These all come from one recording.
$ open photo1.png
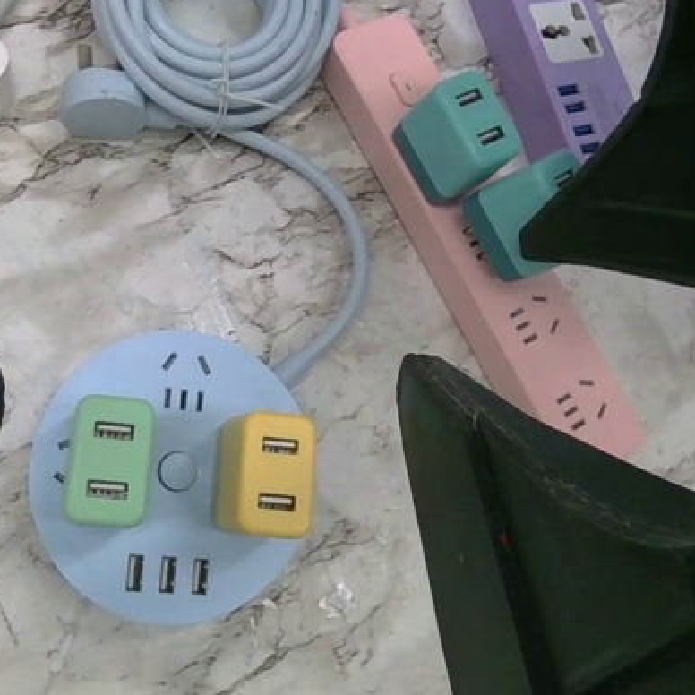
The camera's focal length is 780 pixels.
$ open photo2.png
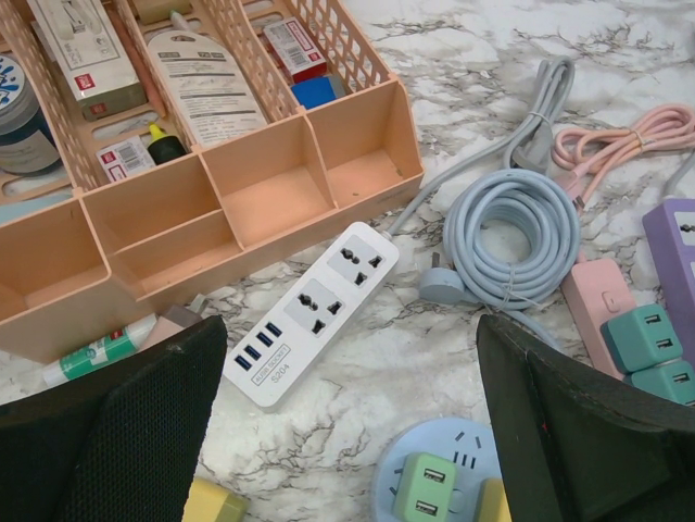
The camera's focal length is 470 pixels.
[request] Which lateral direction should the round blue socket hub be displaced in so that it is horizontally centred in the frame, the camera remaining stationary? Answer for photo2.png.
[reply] left
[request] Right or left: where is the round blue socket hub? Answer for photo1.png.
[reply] left
